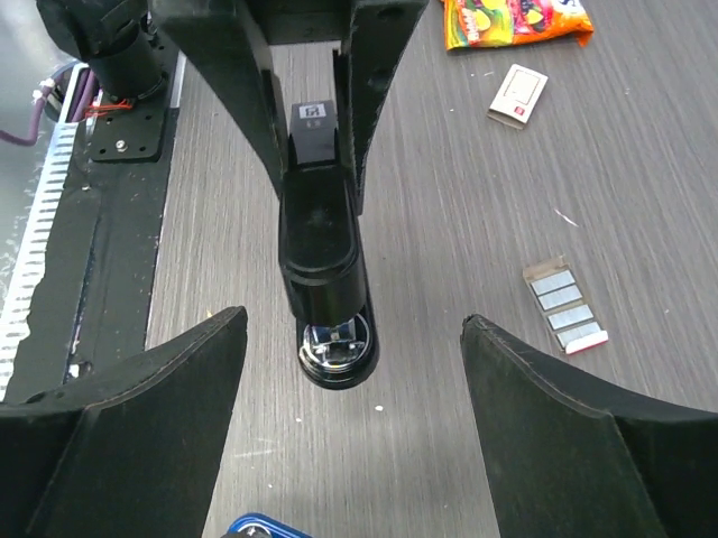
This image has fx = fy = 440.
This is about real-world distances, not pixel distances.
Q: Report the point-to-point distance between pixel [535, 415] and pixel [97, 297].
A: 39.3 centimetres.
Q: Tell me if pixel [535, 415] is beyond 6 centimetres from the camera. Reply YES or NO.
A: YES.
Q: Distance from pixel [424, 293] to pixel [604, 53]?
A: 35.2 centimetres.
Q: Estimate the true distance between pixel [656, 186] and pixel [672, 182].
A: 1.7 centimetres.
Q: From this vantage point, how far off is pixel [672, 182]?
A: 41.2 centimetres.
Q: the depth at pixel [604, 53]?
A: 48.0 centimetres.
